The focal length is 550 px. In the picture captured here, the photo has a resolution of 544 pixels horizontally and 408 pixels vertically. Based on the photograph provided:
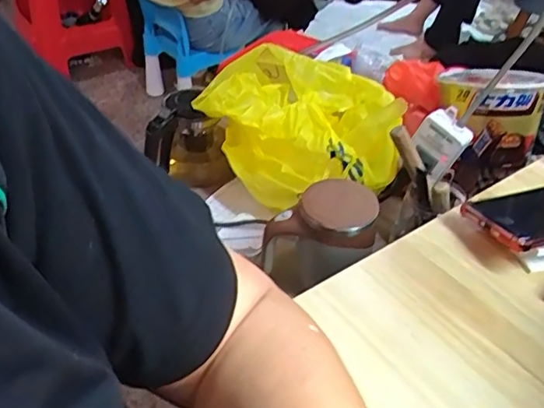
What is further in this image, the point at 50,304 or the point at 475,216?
the point at 475,216

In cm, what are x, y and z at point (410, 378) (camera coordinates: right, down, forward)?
(10.3, 13.0, 40.9)

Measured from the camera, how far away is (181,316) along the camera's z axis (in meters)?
0.248

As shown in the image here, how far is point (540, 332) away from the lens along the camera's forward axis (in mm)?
446

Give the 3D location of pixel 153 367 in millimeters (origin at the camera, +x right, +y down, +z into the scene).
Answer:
(-52, 71, 241)

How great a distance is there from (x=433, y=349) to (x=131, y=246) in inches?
11.48

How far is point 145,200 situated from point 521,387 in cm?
32.2

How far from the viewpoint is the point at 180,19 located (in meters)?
1.754

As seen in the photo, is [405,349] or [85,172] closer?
[85,172]

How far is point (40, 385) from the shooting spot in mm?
175

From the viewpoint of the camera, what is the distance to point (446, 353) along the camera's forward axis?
1.402ft

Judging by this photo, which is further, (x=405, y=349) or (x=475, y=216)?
(x=475, y=216)

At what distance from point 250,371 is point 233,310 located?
32mm

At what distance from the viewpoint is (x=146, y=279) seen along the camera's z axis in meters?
0.231

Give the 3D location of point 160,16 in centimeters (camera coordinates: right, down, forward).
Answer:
(-36.6, -61.5, 180.7)

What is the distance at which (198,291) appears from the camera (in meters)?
0.253

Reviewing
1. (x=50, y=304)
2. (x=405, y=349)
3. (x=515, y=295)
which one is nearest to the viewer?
(x=50, y=304)

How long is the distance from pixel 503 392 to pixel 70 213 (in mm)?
343

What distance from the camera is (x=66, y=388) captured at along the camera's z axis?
18.4cm

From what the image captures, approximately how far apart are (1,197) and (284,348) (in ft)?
0.452

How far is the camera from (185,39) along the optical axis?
176.4 centimetres

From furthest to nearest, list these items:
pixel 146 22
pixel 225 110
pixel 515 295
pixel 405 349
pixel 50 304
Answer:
pixel 146 22, pixel 225 110, pixel 515 295, pixel 405 349, pixel 50 304

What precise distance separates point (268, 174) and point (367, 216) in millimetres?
172
